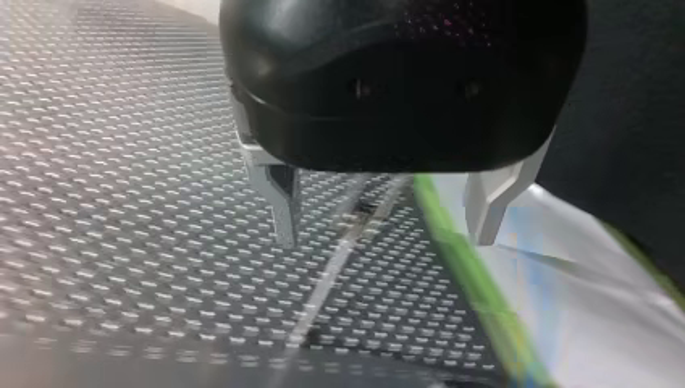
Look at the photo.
Query: Can you tell how far pixel [162, 316] is from the camera (centimetres)?
Result: Pixel [162, 316] has a depth from the camera of 32.7 centimeters.
Query: depth of pixel [147, 212]
Answer in centimetres.
Result: In this image, the depth of pixel [147, 212] is roughly 39.9 centimeters.
Query: What's the camera depth reading for pixel [191, 75] (centimetres)?
Result: The estimated depth of pixel [191, 75] from the camera is 63.1 centimeters.
